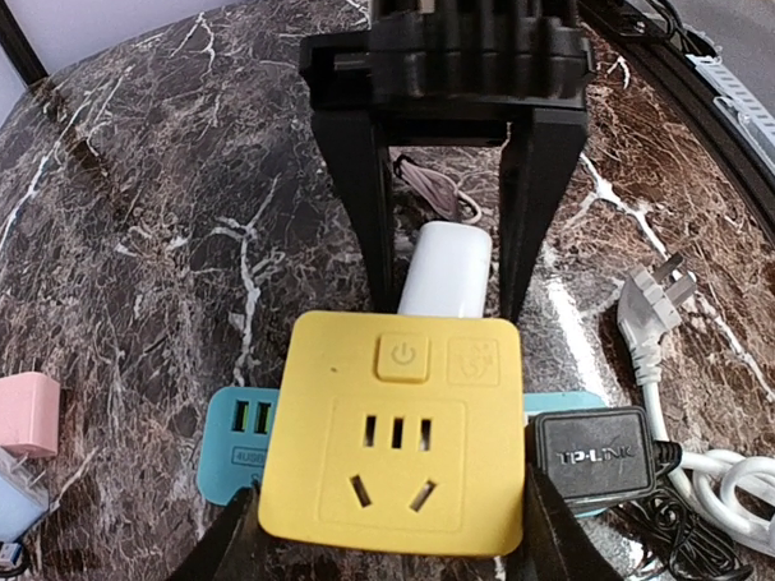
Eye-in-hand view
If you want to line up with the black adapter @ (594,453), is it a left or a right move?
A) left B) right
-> B)
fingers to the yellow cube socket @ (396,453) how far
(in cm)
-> 1.6 cm
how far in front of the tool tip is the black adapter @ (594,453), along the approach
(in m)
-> 0.007 m
